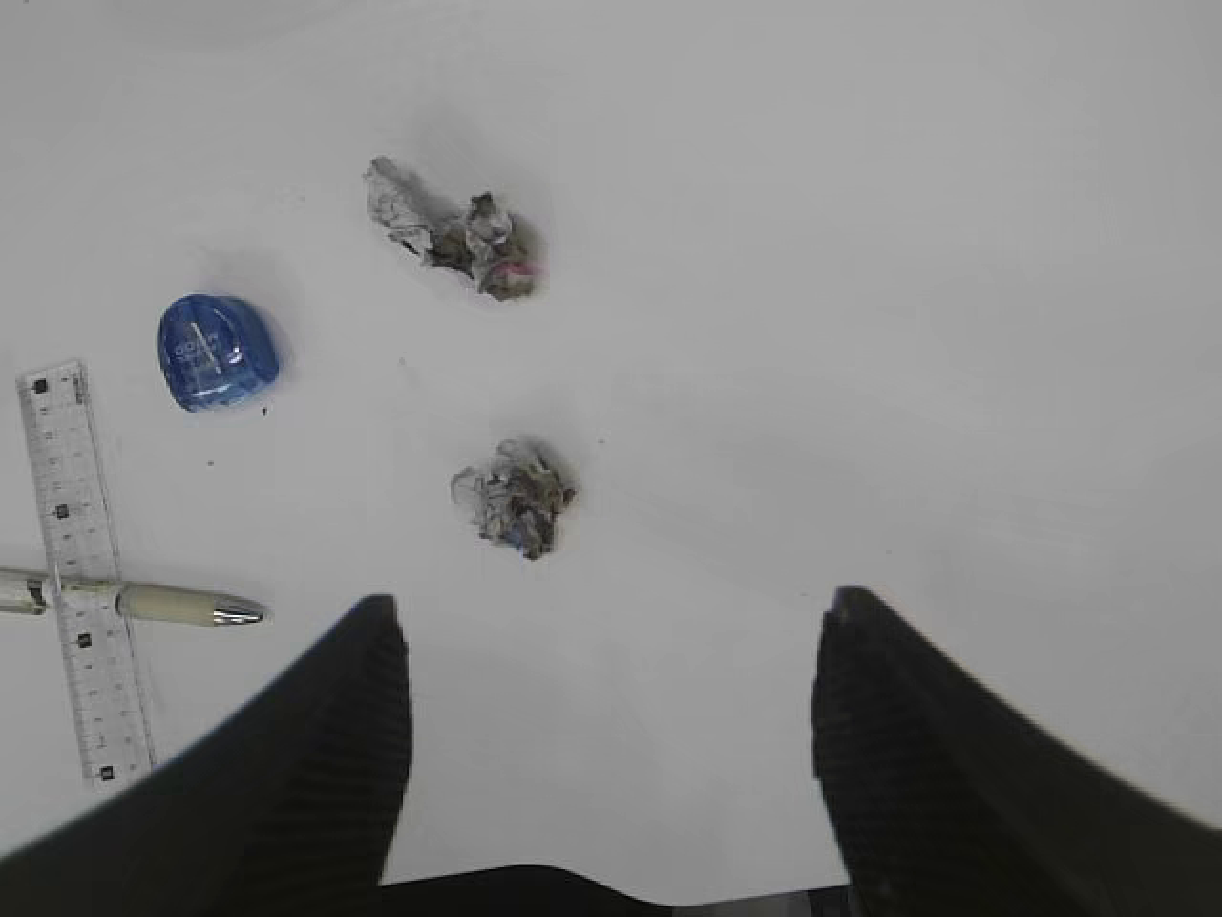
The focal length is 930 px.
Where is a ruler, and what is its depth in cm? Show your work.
Location: (79, 533)
Opposite edges: (51, 582), (119, 570)
Apparent size = √((119 - 51)² + (582 - 570)²) = 69 px
Physical size ≈ 2.7 cm
Distance = focal length × physical size / apparent size = 930 × 2.7 / 69 = 36.4 cm
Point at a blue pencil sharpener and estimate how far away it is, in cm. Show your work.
Location: (214, 342)
Opposite edges: (197, 295), (233, 404)
Apparent size = √((233 - 197)² + (404 - 295)²) = 115 px
Physical size ≈ 4.1 cm
Distance = focal length × physical size / apparent size = 930 × 4.1 / 115 = 33.2 cm
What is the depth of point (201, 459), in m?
0.362
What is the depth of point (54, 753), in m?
0.379
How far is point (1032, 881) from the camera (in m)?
0.064
